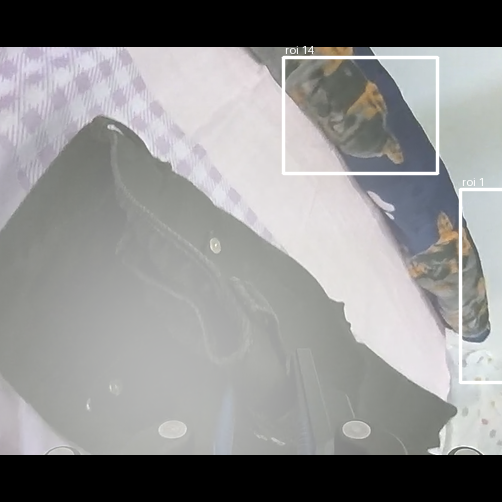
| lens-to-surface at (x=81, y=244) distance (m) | 0.18 |
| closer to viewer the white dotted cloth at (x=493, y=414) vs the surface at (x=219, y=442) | surface at (x=219, y=442) |
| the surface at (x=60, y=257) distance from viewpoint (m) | 0.17 |
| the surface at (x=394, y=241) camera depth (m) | 0.63 |
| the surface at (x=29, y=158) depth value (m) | 0.18 |
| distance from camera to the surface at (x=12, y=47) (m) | 0.17 |
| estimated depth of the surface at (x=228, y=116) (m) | 0.34 |
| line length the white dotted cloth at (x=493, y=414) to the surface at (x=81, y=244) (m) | 1.33 |
